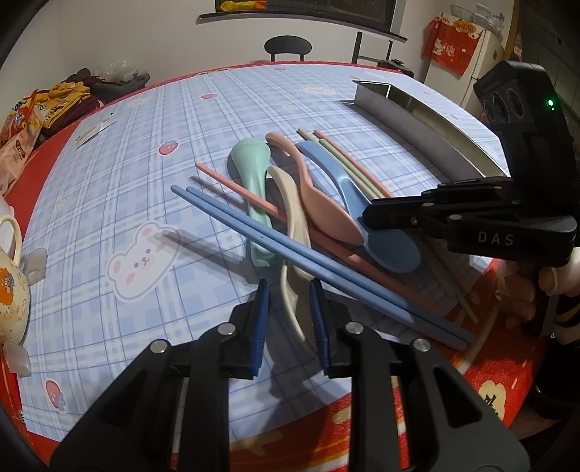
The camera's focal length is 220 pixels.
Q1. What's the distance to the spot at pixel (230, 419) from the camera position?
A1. It's 8.4 cm away.

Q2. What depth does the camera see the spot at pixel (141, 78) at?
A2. Estimated at 63.3 cm.

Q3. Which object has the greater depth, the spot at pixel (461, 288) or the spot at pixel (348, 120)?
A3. The spot at pixel (348, 120).

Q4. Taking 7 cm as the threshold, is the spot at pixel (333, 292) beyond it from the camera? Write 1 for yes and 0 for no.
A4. 1

